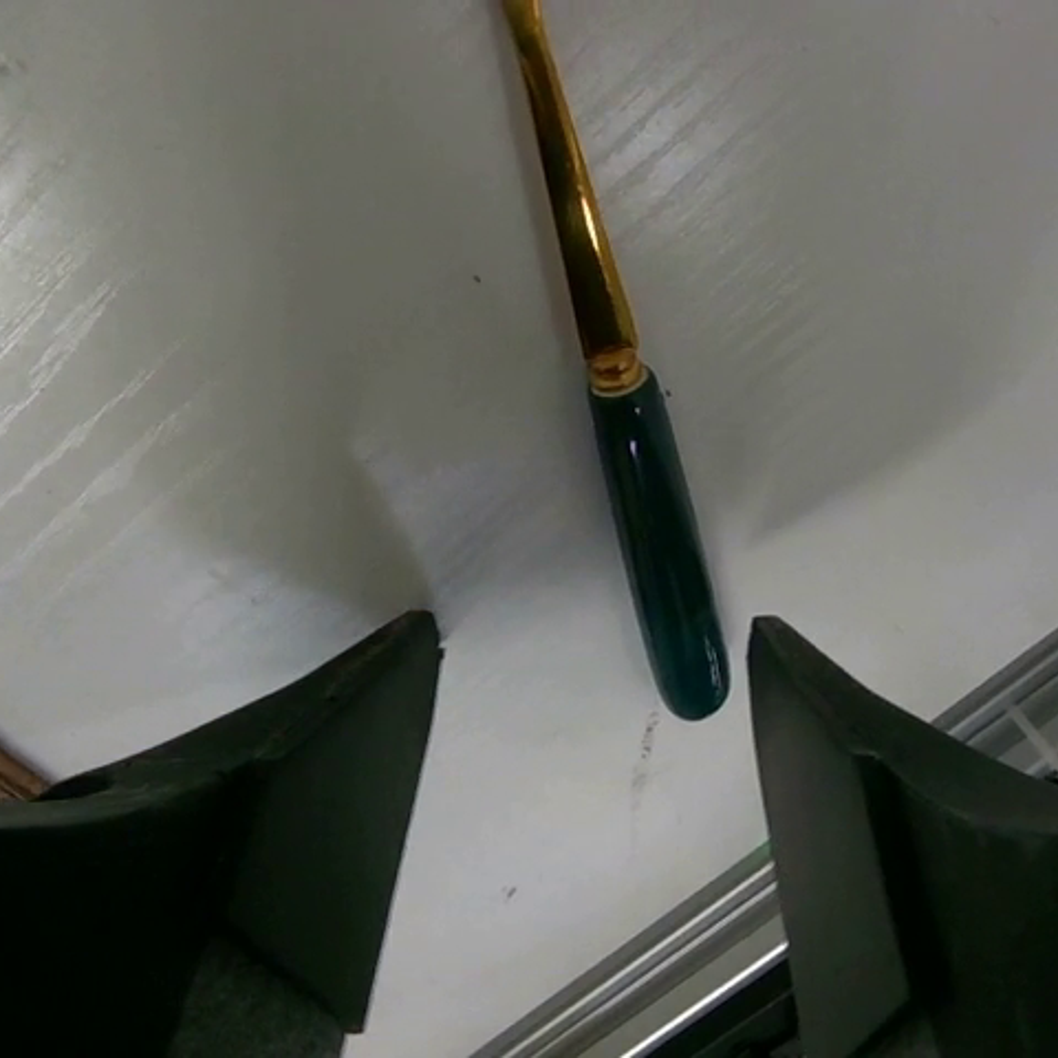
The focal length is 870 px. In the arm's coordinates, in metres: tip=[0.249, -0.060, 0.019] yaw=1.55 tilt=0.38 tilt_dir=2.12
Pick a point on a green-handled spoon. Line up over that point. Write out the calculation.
Green-handled spoon: pixel (655, 519)
Where the gripper would land: (572, 591)
Offset right in the image ≈ 0.013 m
Offset up in the image ≈ 0.022 m
Image right, in the arm's axes = (cos(yaw), sin(yaw)) = (cos(1.55), sin(1.55)) = (0.021, 1.000)
Image up, in the arm's axes = (-sin(yaw), cos(yaw)) = (-1.000, 0.021)
Move = offset right × image right + offset up × image up = 0.013 × (0.021, 1.000) + 0.022 × (-1.000, 0.021) = (-0.022, 0.013) m
Target = tip + move = (0.249, -0.060) + (-0.022, 0.013) = (0.227, -0.047) m
Length of the move = √((-0.022)² + 0.013²) = 0.026 m
Lined up before moving (within 0.02 m)? 0.026 ≥ 0.02, so no
